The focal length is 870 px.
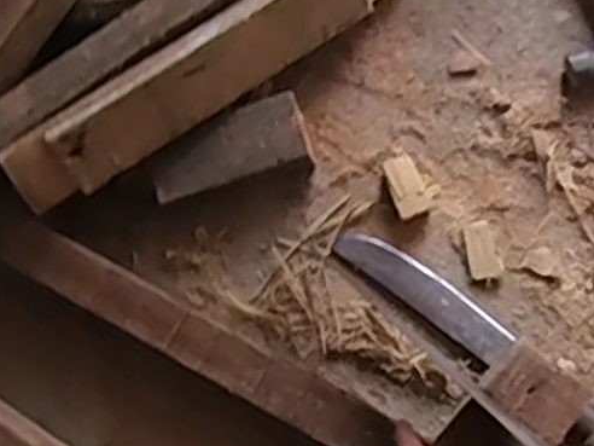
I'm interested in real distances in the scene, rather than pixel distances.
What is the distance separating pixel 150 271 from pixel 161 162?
91 millimetres

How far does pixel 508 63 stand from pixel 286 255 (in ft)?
0.820

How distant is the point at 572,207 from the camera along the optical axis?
2.281ft

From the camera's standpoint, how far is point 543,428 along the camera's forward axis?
0.569 metres

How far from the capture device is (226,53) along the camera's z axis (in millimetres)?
684

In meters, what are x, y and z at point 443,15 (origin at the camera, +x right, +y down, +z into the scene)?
(0.128, -0.181, 0.747)

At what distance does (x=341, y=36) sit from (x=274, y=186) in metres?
0.142

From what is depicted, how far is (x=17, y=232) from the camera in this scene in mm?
693

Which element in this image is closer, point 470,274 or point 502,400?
point 502,400

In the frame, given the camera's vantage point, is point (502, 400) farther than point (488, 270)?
No

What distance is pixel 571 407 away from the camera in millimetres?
568

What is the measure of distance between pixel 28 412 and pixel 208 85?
0.987ft

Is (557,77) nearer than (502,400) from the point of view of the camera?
No

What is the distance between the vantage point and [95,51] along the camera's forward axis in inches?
27.21

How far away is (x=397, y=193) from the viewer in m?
0.697

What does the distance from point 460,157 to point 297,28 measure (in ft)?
0.564

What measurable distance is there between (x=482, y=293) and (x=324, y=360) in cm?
13.7

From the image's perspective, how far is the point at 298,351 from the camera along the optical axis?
70.0 cm

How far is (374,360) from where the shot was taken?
0.688 meters

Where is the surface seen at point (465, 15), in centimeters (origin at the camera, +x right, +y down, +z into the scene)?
(14.6, -18.1, 74.3)

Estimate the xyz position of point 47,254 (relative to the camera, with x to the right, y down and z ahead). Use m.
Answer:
(-0.193, 0.024, 0.686)
